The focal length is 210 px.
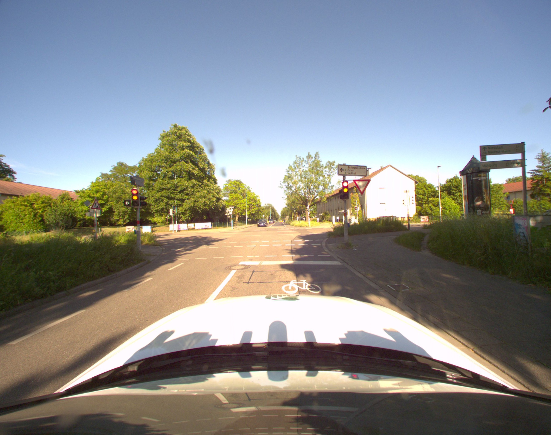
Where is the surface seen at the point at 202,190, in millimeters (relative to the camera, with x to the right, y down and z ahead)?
(-11816, -3872, 31523)

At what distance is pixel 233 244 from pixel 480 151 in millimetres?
11143

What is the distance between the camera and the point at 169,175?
2931 centimetres

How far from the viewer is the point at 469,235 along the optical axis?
6.09 meters

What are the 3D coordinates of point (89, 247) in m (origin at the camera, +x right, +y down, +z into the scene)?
(-5.71, 0.92, 6.20)

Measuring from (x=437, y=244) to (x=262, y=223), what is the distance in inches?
1233

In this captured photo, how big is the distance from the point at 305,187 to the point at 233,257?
27.7 metres

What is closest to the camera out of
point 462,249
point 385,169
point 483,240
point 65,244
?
point 483,240

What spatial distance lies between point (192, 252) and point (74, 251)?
468 centimetres

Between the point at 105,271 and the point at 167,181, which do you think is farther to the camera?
the point at 167,181

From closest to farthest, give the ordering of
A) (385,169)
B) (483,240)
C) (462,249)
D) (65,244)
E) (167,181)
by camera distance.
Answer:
(483,240)
(462,249)
(65,244)
(167,181)
(385,169)

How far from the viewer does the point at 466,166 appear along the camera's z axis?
631 inches

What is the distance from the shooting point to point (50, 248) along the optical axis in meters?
5.70

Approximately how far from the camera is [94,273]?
218 inches

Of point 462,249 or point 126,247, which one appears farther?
point 126,247

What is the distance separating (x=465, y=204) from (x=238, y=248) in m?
17.7

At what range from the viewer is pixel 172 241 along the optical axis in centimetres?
1599

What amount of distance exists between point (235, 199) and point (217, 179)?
10059 mm

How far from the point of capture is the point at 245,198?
187 feet

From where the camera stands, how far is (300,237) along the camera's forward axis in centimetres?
1512

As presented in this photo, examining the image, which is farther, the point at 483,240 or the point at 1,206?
the point at 1,206

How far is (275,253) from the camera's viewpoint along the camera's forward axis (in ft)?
28.2

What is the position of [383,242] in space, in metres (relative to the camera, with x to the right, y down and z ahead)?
(4.92, 1.24, 9.75)
